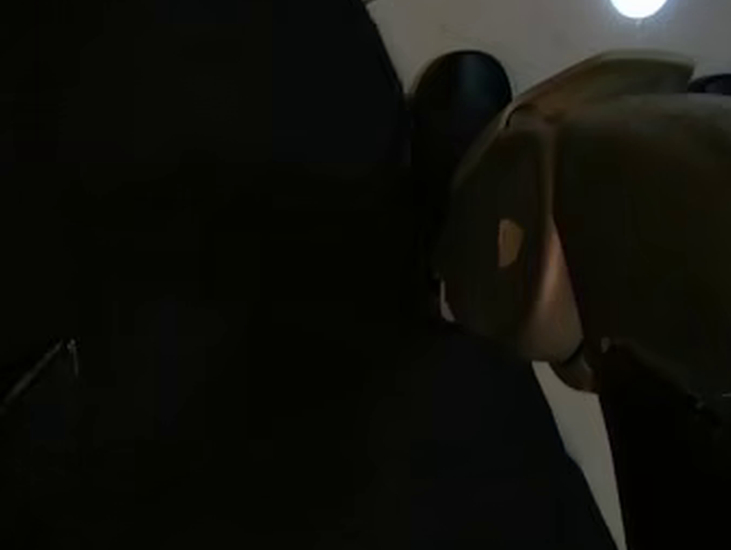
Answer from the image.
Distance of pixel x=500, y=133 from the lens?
approximately 33.3 cm
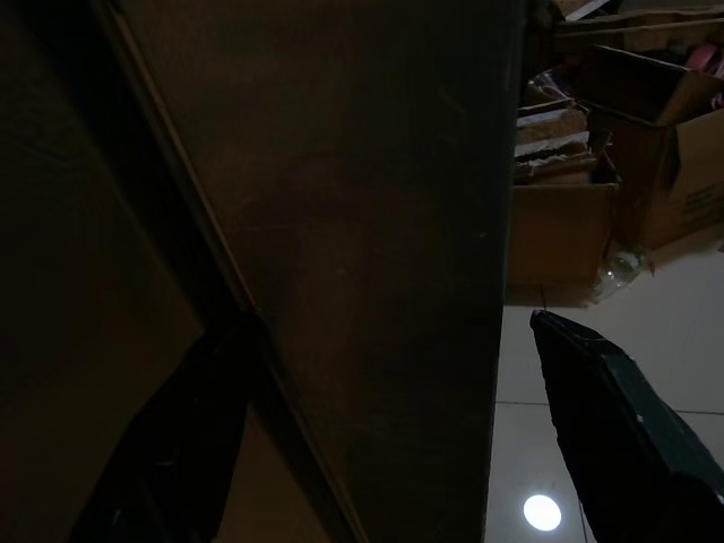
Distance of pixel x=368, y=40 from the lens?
approximately 6.4 cm
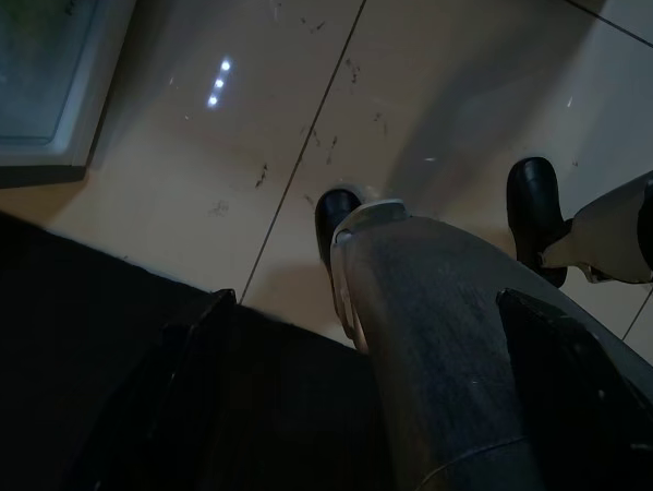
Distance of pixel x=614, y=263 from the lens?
approximately 38.2 cm
